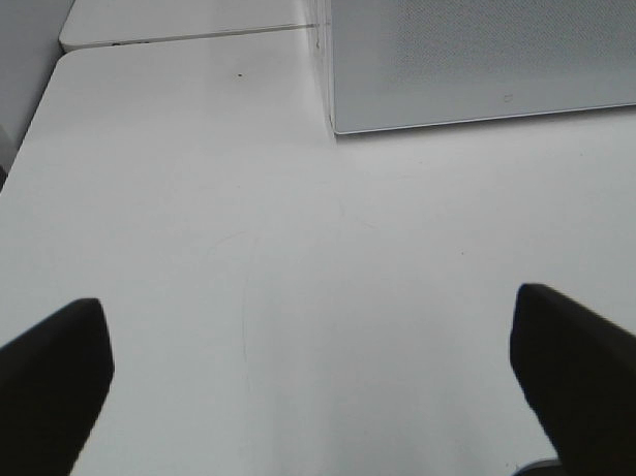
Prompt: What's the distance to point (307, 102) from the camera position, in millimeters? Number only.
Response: 576

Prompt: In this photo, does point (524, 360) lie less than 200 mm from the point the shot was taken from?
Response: yes

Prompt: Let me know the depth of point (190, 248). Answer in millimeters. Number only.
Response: 451

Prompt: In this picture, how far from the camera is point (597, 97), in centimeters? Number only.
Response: 51.1

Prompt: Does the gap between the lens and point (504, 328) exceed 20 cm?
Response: yes

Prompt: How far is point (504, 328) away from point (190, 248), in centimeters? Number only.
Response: 26.5

